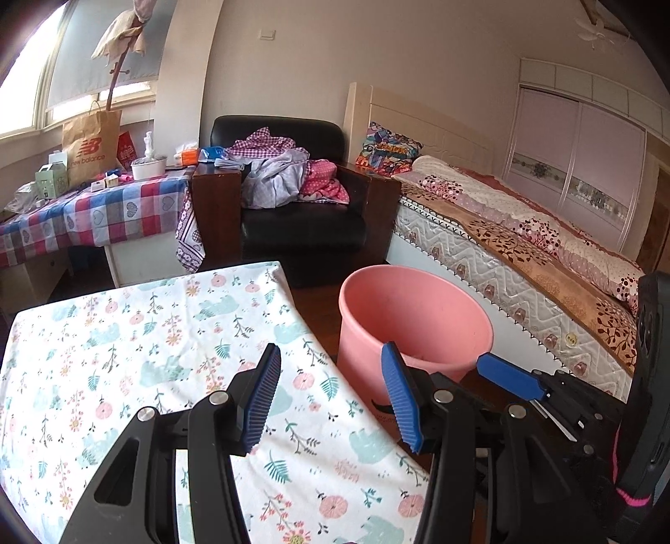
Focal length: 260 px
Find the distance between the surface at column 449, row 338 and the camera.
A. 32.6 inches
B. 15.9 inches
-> B.
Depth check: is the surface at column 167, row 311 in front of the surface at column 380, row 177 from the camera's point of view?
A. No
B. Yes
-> B.
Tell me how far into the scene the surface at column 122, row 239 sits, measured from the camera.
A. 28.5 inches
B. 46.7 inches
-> A.
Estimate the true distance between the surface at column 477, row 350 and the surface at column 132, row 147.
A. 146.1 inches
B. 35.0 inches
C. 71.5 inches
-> C.
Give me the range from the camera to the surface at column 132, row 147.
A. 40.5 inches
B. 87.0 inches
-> A.
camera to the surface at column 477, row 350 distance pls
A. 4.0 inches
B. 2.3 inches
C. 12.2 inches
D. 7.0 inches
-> C.
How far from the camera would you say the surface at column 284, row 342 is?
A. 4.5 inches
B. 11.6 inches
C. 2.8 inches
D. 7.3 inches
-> B.
